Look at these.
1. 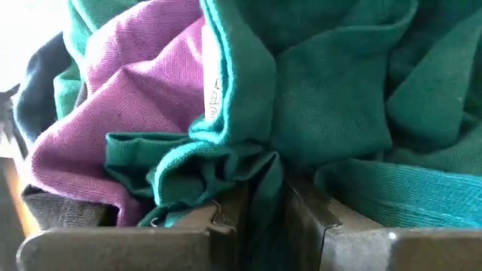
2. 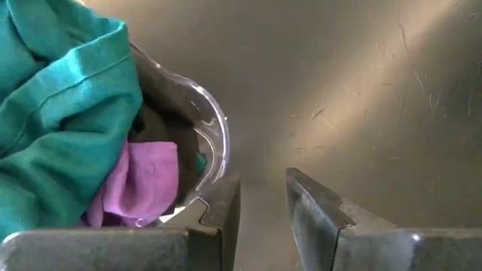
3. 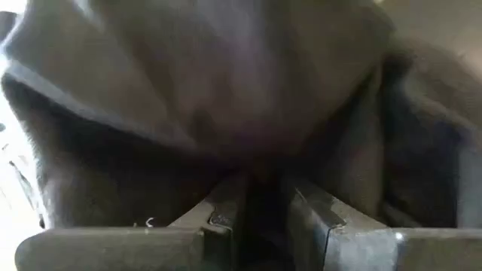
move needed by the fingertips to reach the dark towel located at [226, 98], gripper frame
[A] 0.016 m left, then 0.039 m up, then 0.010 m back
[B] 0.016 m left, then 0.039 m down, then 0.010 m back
[A]

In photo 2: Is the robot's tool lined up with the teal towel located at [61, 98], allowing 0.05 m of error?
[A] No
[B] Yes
[A]

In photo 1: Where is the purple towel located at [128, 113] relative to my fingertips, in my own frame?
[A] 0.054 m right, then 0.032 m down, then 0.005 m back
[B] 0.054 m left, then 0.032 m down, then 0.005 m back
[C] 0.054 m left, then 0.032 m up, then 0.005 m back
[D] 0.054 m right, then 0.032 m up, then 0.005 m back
[C]

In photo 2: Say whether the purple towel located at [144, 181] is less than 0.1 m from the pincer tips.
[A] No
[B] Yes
[B]

